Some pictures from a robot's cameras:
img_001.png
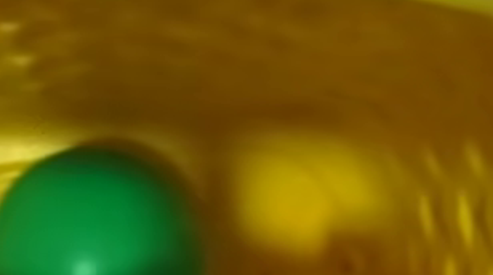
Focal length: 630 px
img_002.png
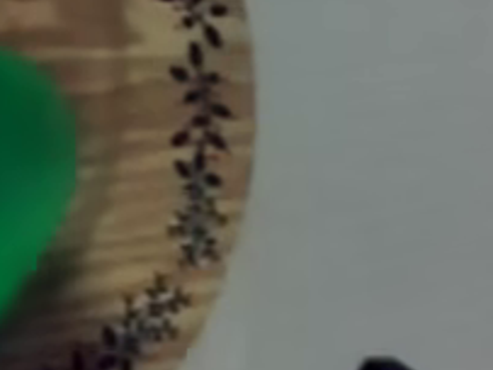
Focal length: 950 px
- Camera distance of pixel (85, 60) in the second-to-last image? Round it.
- ~0.15 m
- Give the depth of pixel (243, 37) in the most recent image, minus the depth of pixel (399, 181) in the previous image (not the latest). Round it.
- 0.13 m
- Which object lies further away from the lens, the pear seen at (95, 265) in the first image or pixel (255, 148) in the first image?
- pixel (255, 148) in the first image
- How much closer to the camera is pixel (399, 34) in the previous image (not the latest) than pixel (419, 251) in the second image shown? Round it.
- 0.26 m
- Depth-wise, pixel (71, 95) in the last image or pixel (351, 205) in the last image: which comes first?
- pixel (71, 95) in the last image
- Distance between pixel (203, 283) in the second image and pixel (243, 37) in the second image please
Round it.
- ~0.09 m
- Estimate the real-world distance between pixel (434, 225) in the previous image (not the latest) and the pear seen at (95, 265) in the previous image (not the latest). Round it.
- ~0.11 m
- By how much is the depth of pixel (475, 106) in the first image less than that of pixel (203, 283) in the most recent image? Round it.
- 0.16 m
